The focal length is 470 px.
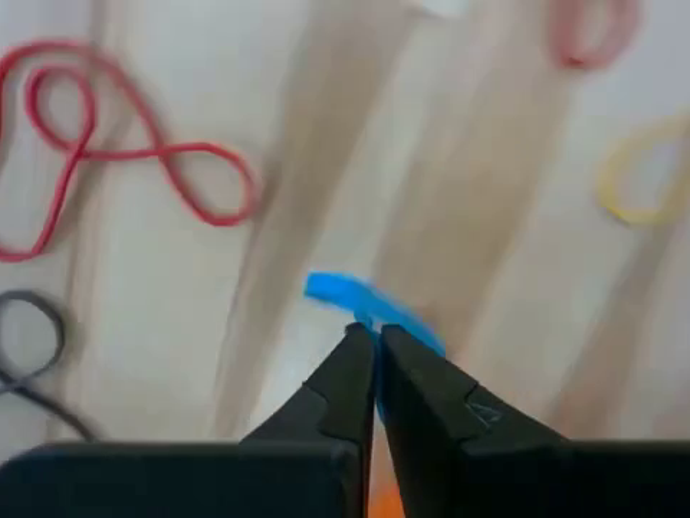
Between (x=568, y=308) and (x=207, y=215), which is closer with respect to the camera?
(x=207, y=215)

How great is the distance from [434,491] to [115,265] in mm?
129

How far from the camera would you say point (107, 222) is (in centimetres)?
14.8

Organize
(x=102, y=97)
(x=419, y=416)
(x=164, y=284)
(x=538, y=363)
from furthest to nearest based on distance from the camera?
(x=538, y=363)
(x=164, y=284)
(x=102, y=97)
(x=419, y=416)

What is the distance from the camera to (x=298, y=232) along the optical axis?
0.509 ft

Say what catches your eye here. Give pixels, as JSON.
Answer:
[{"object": "red band", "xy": [86, 144]}, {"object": "grey band", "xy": [12, 383]}, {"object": "blue rubber band", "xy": [365, 305]}]

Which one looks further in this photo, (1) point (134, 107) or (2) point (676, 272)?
(2) point (676, 272)

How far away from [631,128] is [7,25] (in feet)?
0.63

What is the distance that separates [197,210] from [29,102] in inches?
2.22

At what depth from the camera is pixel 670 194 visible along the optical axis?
0.530 ft

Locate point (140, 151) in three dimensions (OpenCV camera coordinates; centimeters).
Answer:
(-6.2, -3.2, 14.0)

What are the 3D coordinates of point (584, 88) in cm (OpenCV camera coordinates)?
(7.5, -5.3, 14.7)

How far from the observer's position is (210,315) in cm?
16.3

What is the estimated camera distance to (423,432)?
0.07 m

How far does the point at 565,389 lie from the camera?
0.610ft

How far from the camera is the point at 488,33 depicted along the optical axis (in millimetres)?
140

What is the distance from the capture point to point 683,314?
0.18 m

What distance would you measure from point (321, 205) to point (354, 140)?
0.02m
